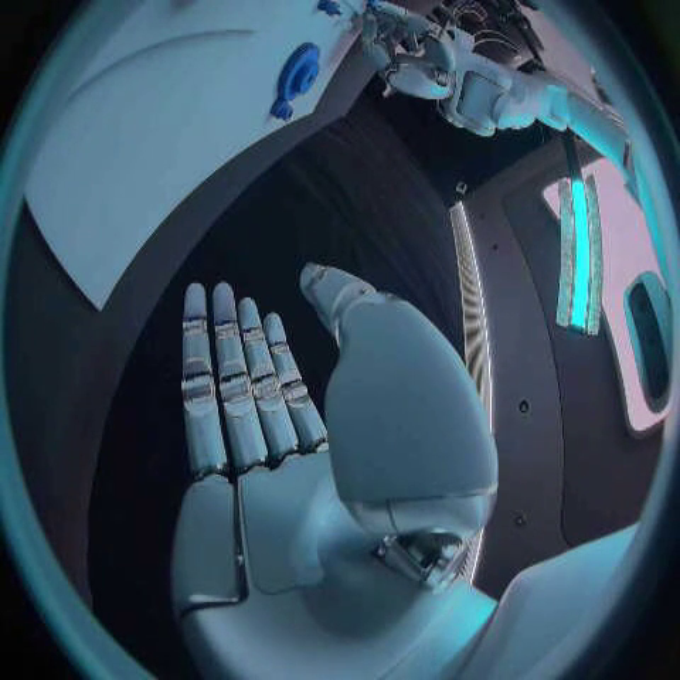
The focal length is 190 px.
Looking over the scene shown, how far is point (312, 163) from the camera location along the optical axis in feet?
2.941

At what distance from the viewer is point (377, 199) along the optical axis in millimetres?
1148

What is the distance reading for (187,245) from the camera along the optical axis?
190mm

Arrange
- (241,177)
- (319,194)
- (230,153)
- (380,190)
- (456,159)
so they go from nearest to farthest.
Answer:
(230,153)
(241,177)
(319,194)
(380,190)
(456,159)

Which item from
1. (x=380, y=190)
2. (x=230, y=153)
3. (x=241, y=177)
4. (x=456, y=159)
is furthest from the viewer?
(x=456, y=159)

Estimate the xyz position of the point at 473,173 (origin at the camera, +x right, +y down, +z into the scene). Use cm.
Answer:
(170.5, -163.3, 164.0)

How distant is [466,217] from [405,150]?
980 mm

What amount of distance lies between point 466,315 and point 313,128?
5.968 feet

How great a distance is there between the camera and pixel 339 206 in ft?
3.091

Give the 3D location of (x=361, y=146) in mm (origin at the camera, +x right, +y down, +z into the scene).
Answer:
(208, -1208, 1201)

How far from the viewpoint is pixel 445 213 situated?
6.337 ft

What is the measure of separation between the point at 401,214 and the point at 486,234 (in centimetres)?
117.9

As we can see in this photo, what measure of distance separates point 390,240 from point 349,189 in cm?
36.2

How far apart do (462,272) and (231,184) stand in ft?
7.126

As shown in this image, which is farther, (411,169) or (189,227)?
(411,169)

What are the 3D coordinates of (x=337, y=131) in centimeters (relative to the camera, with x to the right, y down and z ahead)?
(1.8, -122.0, 108.4)

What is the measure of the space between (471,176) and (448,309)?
5.305 feet

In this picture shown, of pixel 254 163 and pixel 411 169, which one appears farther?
pixel 411 169

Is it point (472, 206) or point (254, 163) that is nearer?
point (254, 163)

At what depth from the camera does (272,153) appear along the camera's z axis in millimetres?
269

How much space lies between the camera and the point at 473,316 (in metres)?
1.541

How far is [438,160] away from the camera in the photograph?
68.15 inches

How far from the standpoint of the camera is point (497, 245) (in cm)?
142.6
